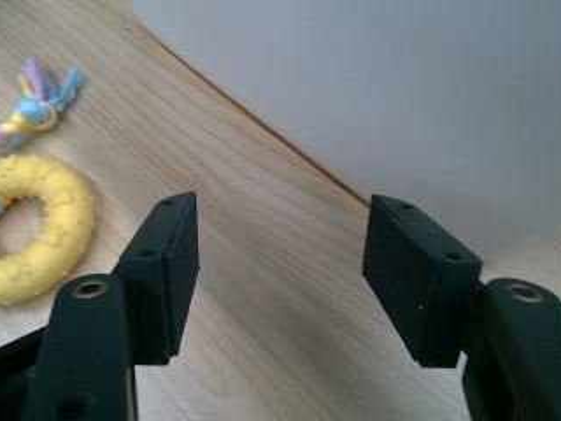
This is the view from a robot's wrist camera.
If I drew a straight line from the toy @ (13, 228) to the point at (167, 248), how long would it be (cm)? Straight-line distance, the toy @ (13, 228) to the point at (167, 248): 13.9 cm.
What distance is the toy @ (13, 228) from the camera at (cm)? Looking through the camera, the toy @ (13, 228) is about 17.0 cm away.
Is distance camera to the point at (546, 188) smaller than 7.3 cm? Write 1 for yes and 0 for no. 0
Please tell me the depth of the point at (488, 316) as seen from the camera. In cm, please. The point at (488, 316) lies at roughly 7.1 cm from the camera.
